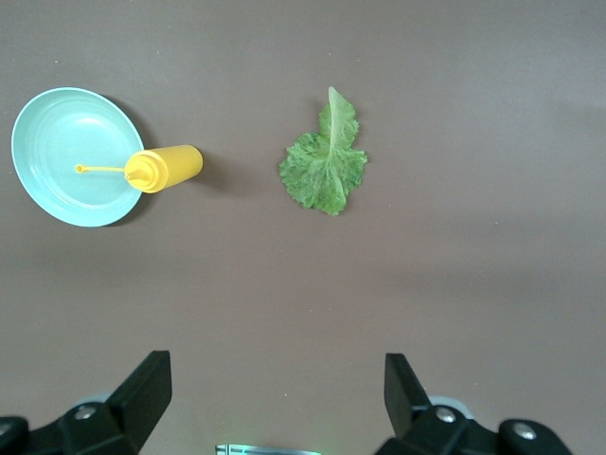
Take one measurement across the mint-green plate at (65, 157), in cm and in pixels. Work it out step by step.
True span ≈ 20.0 cm
Opposite edges: (73, 225), (79, 88)
Span in the image = √((79 − 73)² + (225 − 88)²) = 137 px
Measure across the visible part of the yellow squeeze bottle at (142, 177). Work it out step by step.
True span ≈ 4.4 cm
Opposite edges: (137, 152), (145, 192)
Span in the image = √((145 − 137)² + (192 − 152)²) = 41 px
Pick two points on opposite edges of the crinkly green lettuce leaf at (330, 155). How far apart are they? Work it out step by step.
True span ≈ 14.5 cm
Opposite edges: (298, 203), (356, 119)
Span in the image = √((356 − 298)² + (203 − 119)²) = 102 px
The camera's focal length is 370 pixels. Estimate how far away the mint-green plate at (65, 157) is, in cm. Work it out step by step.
Depth = focal length × true span / span in the image = 370 × 20.0 / 137 = 54.0 cm
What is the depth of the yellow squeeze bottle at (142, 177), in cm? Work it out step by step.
Depth = focal length × true span / span in the image = 370 × 4.4 / 41 = 39.7 cm
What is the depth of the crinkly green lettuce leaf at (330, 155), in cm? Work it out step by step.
Depth = focal length × true span / span in the image = 370 × 14.5 / 102 = 52.6 cm
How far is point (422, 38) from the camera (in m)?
0.485
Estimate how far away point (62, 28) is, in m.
0.503
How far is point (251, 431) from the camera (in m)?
0.669
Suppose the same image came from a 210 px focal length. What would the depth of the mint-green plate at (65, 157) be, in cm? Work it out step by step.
Depth = focal length × true span / span in the image = 210 × 20.0 / 137 = 30.7 cm
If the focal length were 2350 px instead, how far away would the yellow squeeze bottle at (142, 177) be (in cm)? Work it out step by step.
Depth = focal length × true span / span in the image = 2350 × 4.4 / 41 = 252.2 cm
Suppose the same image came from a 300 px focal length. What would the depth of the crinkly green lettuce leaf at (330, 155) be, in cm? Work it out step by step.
Depth = focal length × true span / span in the image = 300 × 14.5 / 102 = 42.6 cm
